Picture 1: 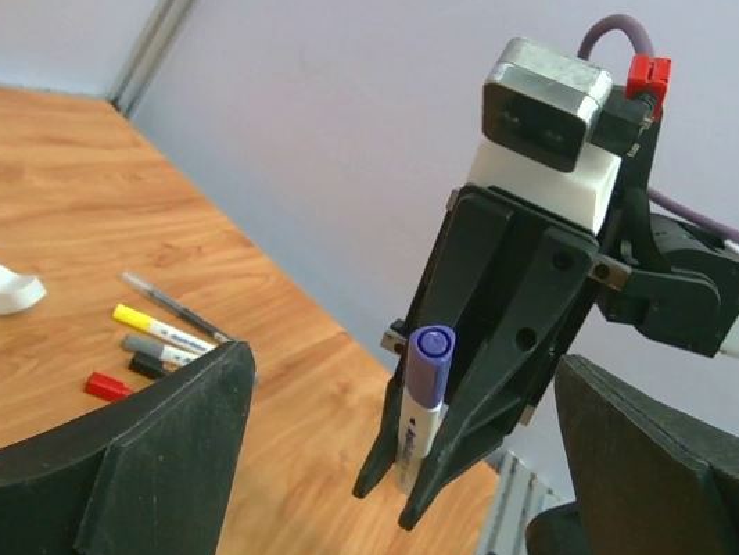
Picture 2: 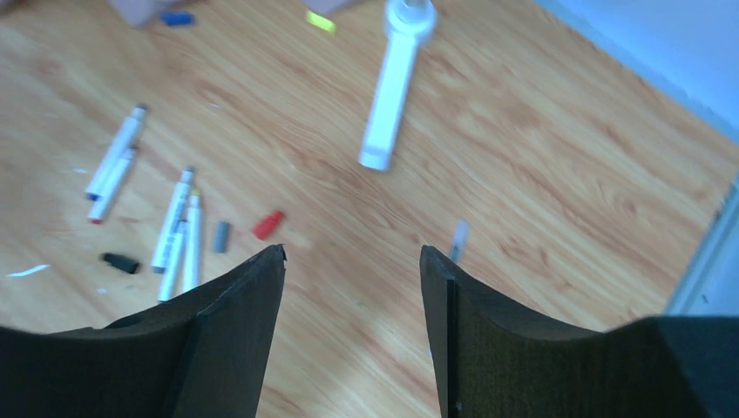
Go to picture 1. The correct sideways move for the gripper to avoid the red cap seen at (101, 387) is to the right.
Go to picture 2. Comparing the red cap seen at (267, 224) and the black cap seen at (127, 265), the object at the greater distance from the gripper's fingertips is the black cap.
